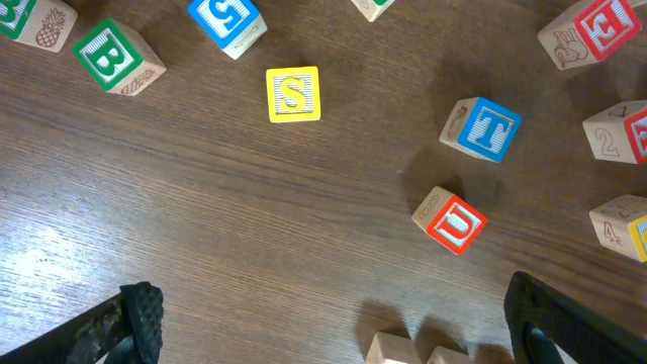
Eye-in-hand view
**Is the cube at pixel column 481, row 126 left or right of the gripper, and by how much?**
right by 3.7 inches

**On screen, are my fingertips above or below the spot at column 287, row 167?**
below

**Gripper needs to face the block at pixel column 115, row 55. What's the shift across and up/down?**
left by 4.7 inches, up by 2.2 inches

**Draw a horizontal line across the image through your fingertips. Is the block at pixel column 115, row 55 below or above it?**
above

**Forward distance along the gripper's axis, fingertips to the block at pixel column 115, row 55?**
about 5.0 inches

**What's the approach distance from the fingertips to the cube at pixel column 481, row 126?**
about 4.7 inches

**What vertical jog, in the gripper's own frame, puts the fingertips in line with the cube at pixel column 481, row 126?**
up by 0.6 inches

